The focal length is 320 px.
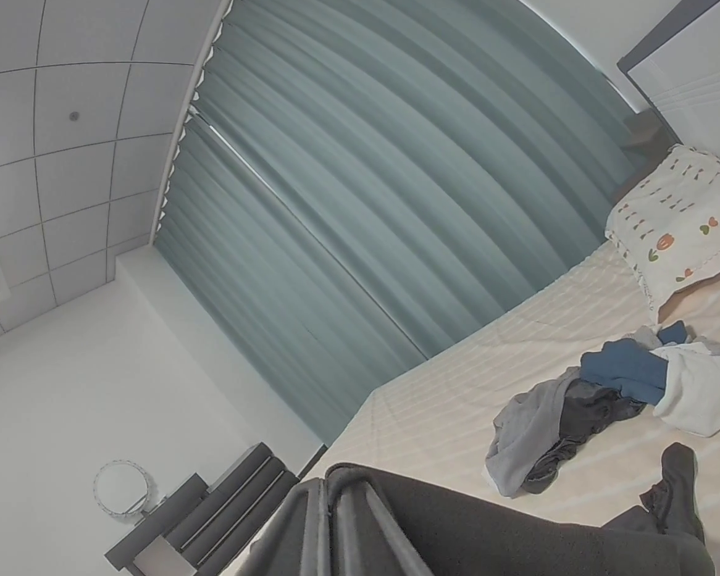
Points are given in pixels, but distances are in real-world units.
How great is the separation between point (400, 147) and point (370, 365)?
4.813ft

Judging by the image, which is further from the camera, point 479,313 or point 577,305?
point 479,313

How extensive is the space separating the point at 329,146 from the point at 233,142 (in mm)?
813

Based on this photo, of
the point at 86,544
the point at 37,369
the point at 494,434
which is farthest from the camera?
the point at 37,369

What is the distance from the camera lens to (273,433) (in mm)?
2800

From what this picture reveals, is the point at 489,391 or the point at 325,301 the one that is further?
the point at 325,301

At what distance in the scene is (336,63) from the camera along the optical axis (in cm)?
158.1

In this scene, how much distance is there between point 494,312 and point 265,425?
228.6 cm

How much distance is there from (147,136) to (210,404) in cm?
250.5

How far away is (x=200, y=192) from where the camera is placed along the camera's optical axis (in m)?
2.44

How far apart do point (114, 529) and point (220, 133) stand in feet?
11.00

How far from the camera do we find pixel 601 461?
0.43 m

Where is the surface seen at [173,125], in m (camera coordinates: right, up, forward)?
(-1.466, 1.357, 2.190)

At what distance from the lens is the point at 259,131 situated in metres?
1.97

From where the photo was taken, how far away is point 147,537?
5.399 ft

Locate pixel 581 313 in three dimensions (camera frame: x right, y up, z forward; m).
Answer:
(0.665, -0.065, 0.865)

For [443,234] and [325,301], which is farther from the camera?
[325,301]

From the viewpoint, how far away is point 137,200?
2.47 metres

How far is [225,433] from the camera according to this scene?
2.79 meters

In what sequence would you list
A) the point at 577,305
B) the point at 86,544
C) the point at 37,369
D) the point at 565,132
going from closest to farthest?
1. the point at 577,305
2. the point at 565,132
3. the point at 86,544
4. the point at 37,369

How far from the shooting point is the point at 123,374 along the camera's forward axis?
2.52m

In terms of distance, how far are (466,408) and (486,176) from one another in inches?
43.89

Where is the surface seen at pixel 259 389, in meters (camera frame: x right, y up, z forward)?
(-0.980, -1.002, 2.949)
